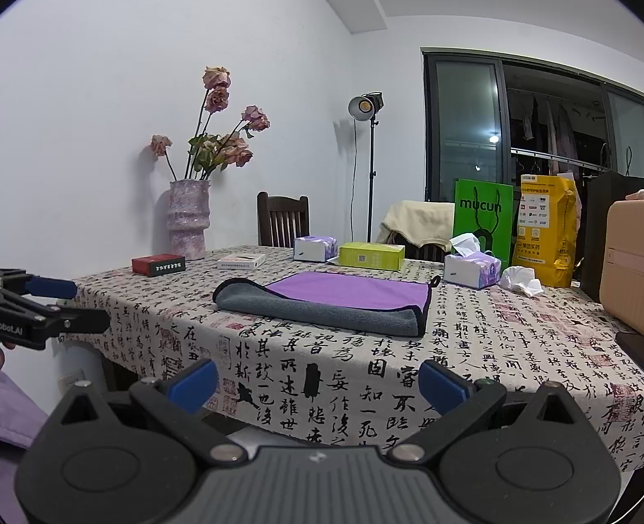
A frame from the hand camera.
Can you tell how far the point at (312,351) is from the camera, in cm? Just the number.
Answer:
31.6
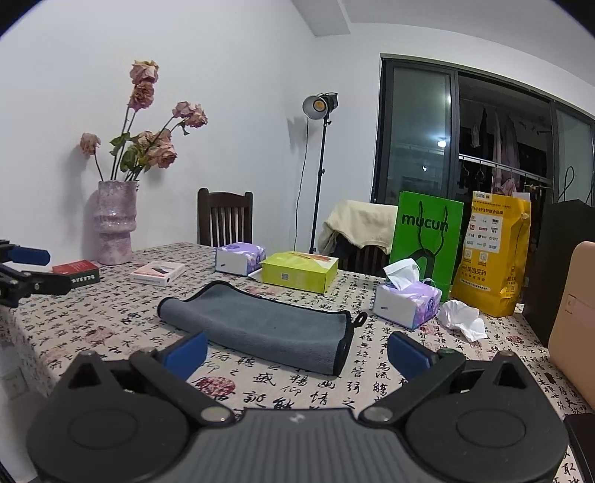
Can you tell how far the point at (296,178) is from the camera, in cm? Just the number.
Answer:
210.2
